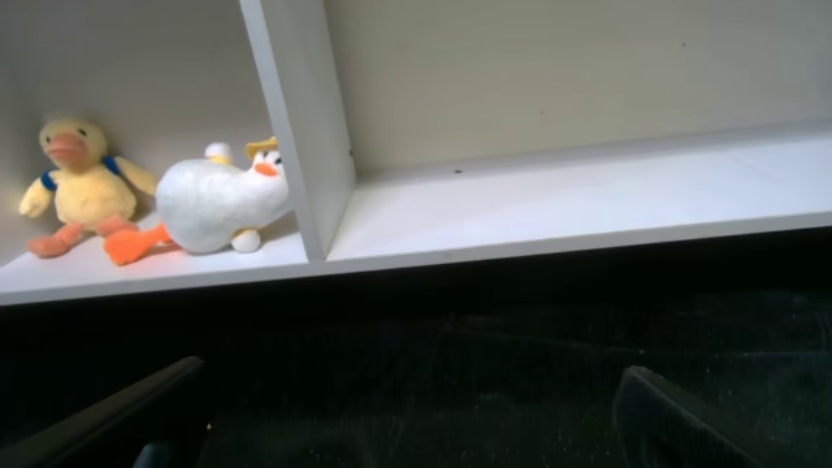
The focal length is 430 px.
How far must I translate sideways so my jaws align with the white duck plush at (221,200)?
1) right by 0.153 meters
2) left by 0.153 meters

2

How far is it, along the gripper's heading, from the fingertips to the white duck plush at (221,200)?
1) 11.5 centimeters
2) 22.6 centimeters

2

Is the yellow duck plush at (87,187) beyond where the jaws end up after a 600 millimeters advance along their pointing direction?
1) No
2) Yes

1

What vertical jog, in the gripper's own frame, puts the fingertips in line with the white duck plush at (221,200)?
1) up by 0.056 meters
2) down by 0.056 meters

2

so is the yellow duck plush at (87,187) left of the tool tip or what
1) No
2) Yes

2

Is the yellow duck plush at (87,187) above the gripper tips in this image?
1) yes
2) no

1

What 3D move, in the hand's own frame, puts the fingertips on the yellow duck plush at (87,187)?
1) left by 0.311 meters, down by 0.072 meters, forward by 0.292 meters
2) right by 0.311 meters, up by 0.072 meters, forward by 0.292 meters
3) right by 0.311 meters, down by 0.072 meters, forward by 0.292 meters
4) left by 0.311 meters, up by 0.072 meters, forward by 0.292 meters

1

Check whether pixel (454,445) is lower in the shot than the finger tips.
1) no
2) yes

2

